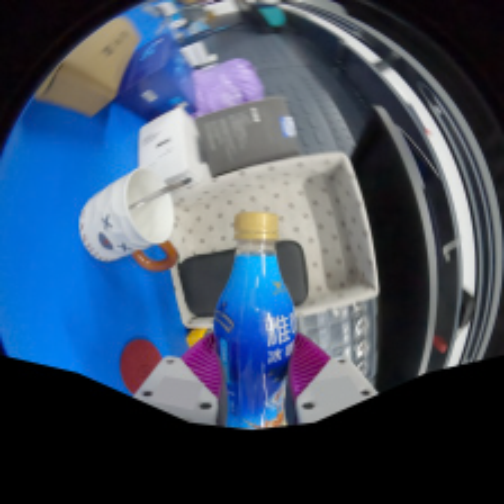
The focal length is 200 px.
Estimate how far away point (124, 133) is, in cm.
23.5
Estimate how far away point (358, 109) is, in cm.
48.5
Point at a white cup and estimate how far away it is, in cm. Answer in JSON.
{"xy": [109, 230], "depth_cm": 14.3}
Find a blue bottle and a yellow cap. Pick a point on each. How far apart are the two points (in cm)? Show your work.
Blue bottle: at (255, 322), depth ≈ 9.7 cm
Yellow cap: at (248, 223), depth ≈ 10.7 cm
Gap in the image plane ≈ 5.2 cm
Depth gap = 10.7 - 9.7 = 1.0 cm
Distance = sqrt(gap in the image plane^2 + depth gap^2) = sqrt(5.2^2 + 1.0^2) = 5.3 cm
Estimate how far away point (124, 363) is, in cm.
16.7
